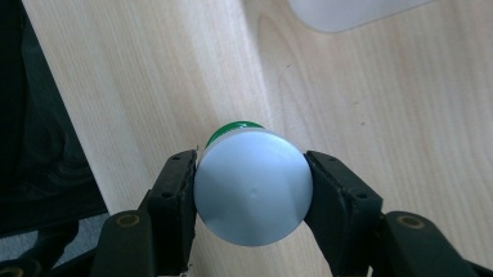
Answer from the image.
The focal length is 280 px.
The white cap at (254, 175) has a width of 0.038 metres.
